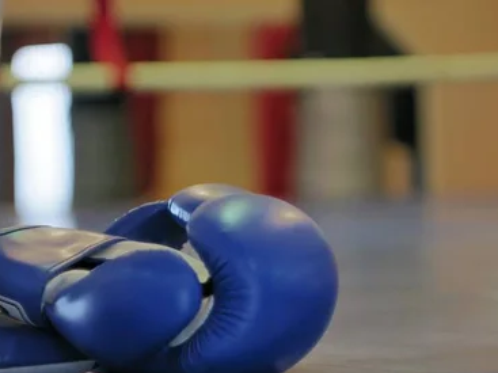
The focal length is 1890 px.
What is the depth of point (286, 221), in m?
1.420
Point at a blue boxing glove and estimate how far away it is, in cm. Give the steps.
Position in the image: (240, 303)
Edges: (83, 351), (333, 257)
Apparent span = sqrt((333 - 83)^2 + (351 - 257)^2) = 267 px
True span ≈ 20.0 cm
Distance = focal length * true span / apparent span = 1890 * 20.0 / 267 = 141.6 cm
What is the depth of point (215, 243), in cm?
141.6
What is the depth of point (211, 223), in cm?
142.0
